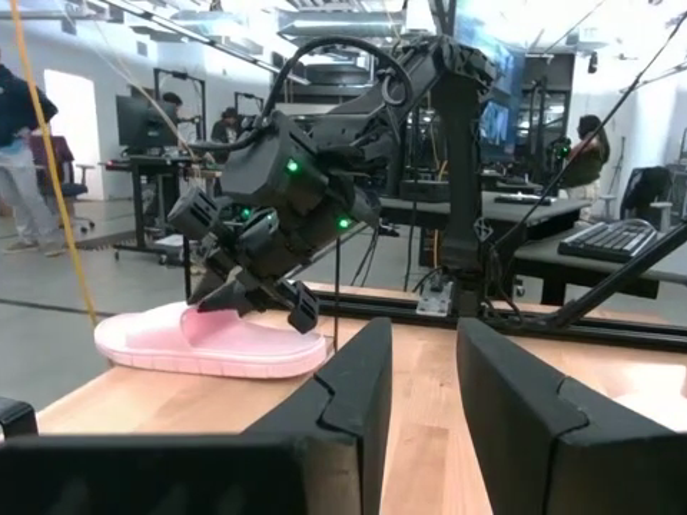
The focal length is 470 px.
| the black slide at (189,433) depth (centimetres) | Can't see any black slide. |
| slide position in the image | (211,344) |
